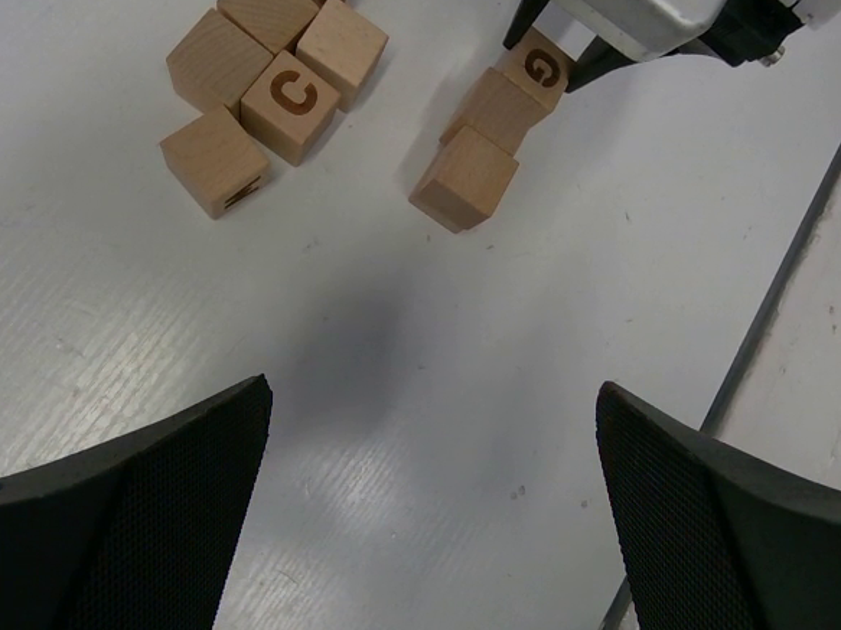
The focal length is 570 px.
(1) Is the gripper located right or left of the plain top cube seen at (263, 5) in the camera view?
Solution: right
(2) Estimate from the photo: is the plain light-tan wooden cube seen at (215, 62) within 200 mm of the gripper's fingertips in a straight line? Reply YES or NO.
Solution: YES
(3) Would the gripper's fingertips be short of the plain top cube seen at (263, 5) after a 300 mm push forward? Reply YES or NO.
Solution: NO
